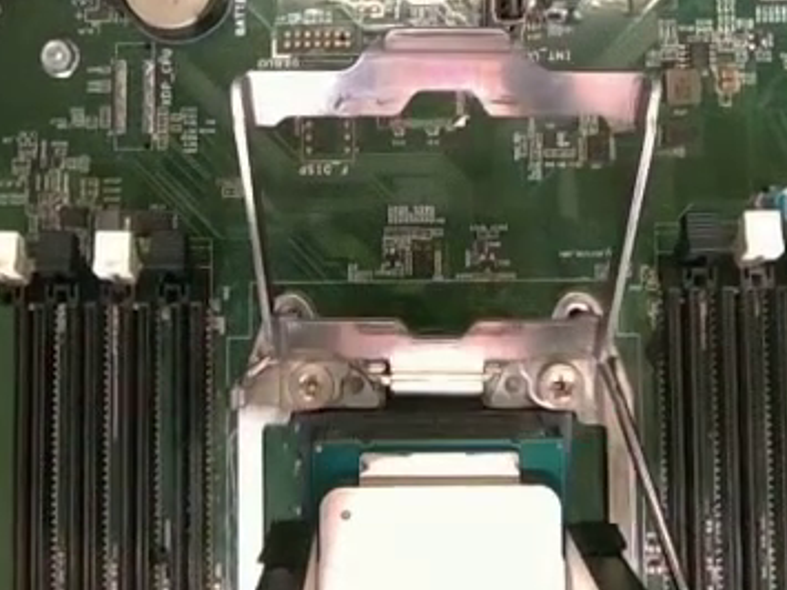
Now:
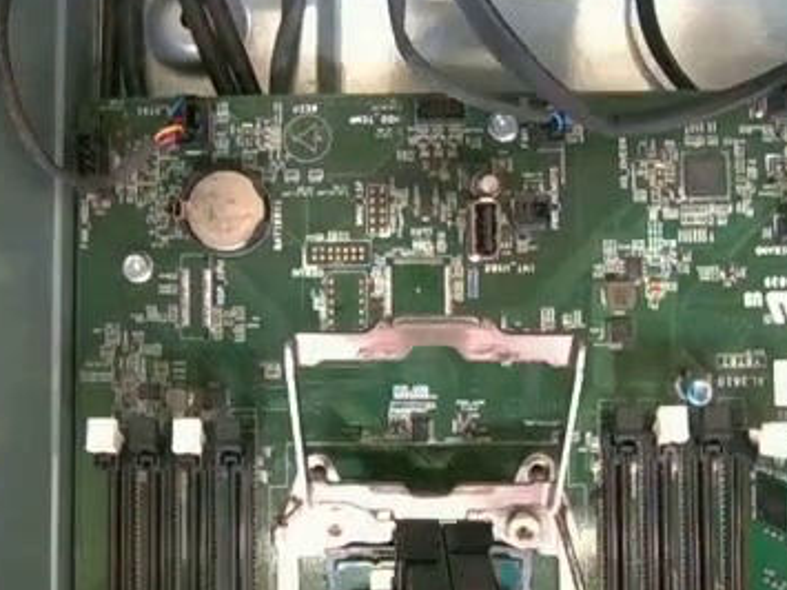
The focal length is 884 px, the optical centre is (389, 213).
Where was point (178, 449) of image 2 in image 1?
[102, 271]
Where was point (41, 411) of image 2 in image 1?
out of view
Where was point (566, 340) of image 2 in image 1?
[632, 79]
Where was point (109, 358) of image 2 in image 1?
[23, 175]
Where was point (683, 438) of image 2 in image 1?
[776, 253]
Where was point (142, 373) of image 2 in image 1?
[65, 194]
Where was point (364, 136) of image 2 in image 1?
out of view
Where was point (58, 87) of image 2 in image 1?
out of view
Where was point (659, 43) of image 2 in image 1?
out of view
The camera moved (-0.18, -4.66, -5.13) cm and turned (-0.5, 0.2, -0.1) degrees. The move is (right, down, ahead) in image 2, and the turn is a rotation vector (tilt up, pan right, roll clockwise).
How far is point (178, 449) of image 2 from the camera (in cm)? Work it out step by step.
In image 1: (102, 271)
Lens distortion: small
Without the rotation = (102, 271) rotated by (0.5, -0.2, 0.1) degrees = (99, 263)
Shift in y = 263 - 449 = -186 px
Pixels from centre = 263 - 213 = 50 px
Depth = (focal length · move down - pixels from centre · move ahead) / shift = (884 · (-4.66) - 50 · (-5.13)) / (-186) = (-4119.44 - (-256.5)) / (-186) = -3862.94 / (-186) = 20.8 cm
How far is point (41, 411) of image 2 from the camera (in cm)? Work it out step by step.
In image 1: out of view, so can't triangulate
Depth ≈ 21.2 cm
